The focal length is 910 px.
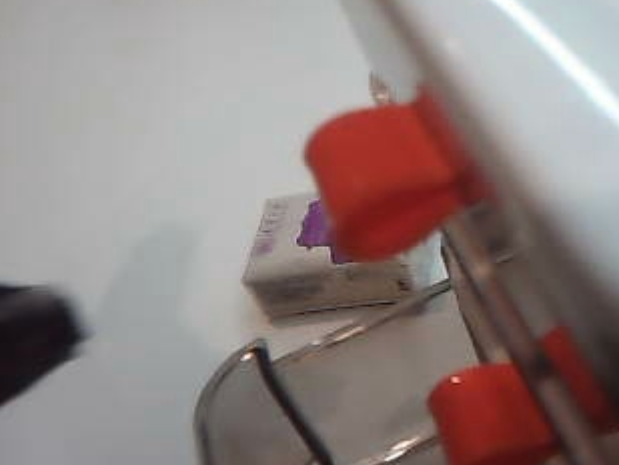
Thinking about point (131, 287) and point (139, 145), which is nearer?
point (131, 287)

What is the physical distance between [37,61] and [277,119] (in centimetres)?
25.7

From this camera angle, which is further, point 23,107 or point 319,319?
point 23,107

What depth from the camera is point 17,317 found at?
0.639 feet

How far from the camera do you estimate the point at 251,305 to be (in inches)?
16.80

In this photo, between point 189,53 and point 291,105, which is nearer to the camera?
point 291,105

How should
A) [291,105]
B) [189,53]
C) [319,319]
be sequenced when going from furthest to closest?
[189,53], [291,105], [319,319]

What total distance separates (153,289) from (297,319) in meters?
0.089

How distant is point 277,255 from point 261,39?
0.833 feet

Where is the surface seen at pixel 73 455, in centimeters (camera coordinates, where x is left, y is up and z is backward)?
(9.6, -9.1, -40.5)

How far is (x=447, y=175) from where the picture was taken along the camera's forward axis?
0.068 metres

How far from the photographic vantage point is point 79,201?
21.41 inches

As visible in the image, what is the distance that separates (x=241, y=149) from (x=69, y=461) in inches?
7.60

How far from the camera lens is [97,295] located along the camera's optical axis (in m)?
0.476

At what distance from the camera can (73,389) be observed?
0.433m

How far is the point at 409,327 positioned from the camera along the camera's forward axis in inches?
14.92

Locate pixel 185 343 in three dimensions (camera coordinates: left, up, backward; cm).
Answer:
(5.4, -4.9, -42.6)

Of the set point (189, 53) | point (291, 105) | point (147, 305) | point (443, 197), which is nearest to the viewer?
point (443, 197)

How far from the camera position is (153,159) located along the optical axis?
0.548m

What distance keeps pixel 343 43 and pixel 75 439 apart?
0.919 feet

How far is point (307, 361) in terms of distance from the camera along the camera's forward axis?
0.388 meters

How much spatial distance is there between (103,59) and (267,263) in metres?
0.332

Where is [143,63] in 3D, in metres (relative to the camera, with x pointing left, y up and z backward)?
(0.113, 0.117, -0.643)
